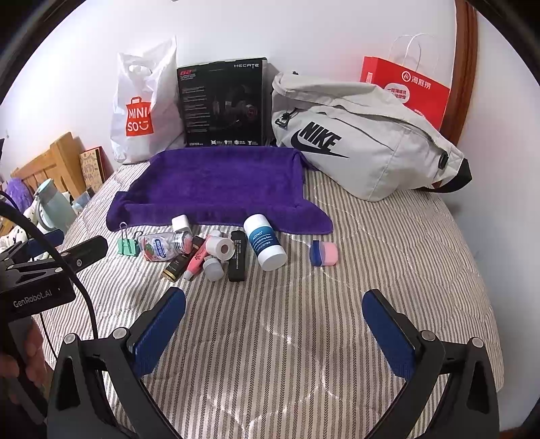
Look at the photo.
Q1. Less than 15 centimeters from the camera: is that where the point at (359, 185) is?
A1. no

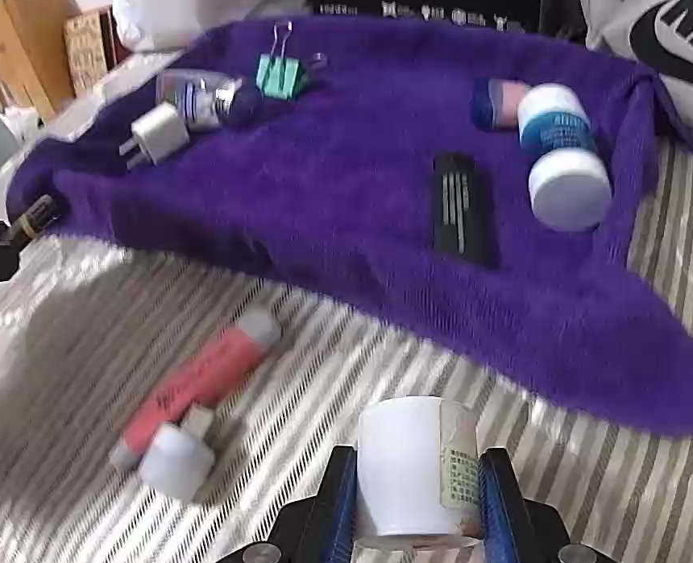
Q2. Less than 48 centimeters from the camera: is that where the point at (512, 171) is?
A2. yes

